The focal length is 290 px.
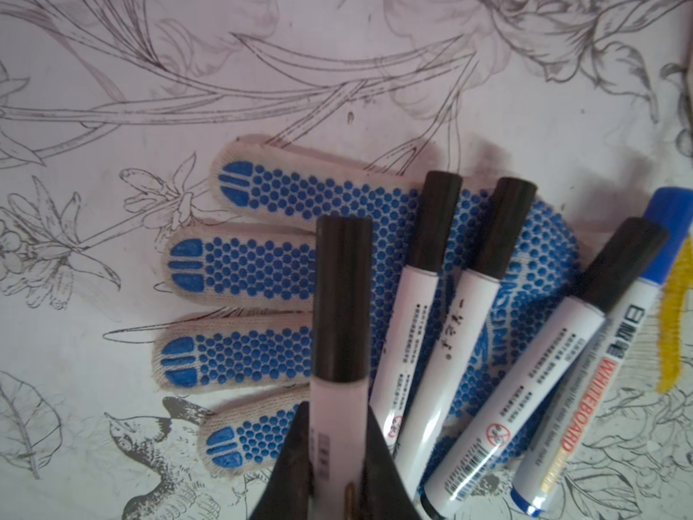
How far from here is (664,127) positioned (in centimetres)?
12.8

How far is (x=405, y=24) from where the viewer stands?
0.111 meters

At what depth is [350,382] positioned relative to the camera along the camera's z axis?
6.6cm

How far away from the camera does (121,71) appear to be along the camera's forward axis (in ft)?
0.337

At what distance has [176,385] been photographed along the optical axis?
0.379ft

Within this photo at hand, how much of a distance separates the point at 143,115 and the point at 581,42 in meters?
0.174

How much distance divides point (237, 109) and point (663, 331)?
197 millimetres

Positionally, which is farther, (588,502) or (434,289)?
(588,502)

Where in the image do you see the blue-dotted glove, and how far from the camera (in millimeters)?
(258,270), 113 millimeters

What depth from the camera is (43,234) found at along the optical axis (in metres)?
0.109

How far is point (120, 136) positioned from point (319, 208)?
8.0 cm

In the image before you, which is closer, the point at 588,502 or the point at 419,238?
the point at 419,238

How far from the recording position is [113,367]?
0.119 metres

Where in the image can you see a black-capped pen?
[339, 355]

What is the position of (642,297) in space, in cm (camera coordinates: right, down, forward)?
(11.2, 1.3, 11.7)

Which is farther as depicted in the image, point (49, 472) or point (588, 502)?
point (588, 502)

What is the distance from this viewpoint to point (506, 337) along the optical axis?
5.01 inches

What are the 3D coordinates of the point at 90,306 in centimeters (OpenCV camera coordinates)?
(-10.4, 1.8, 11.5)

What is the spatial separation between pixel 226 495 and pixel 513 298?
15.1cm
